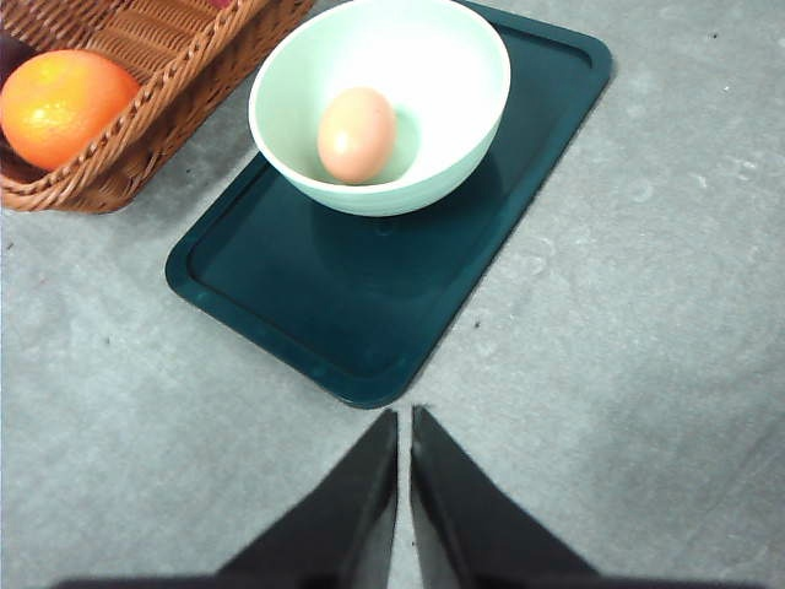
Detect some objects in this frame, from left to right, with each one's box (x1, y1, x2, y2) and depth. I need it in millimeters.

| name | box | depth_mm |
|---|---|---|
| brown wicker basket | [0, 0, 314, 212] | 310 |
| orange fruit | [0, 49, 140, 171] | 299 |
| dark purple fruit | [0, 33, 36, 87] | 390 |
| dark green tray | [166, 5, 612, 409] | 292 |
| light green bowl | [249, 0, 510, 216] | 316 |
| brown egg | [318, 87, 396, 184] | 290 |

